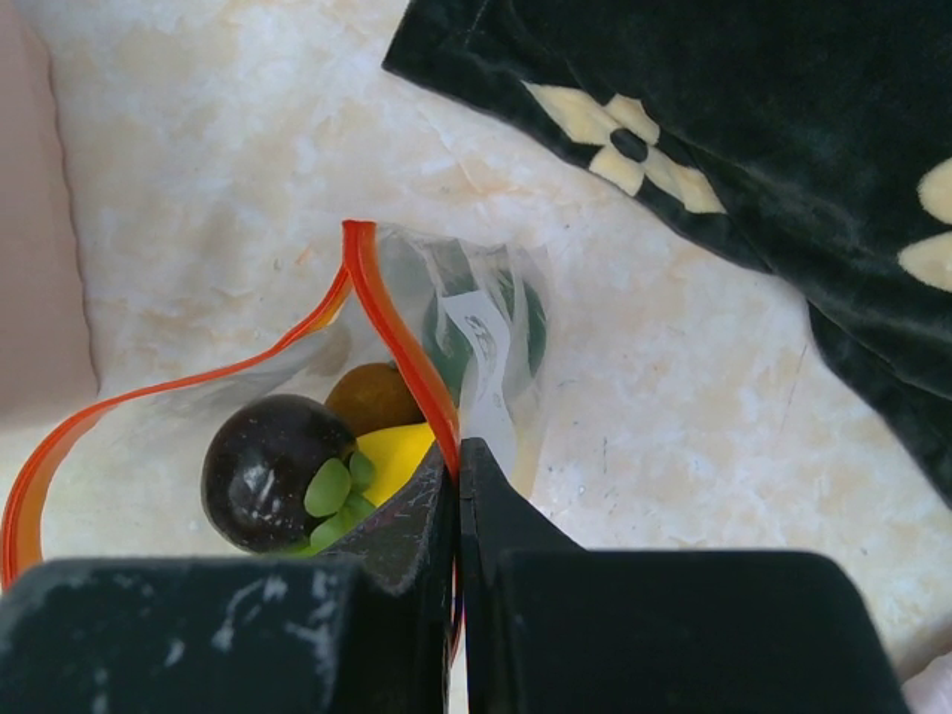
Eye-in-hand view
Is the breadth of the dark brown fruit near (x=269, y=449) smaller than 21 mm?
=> No.
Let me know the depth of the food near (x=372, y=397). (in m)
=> 0.290 m.
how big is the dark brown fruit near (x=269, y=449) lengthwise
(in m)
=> 0.063 m.
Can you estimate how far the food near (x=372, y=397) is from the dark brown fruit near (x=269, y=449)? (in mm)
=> 75 mm.
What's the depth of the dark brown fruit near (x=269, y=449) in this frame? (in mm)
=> 222 mm.
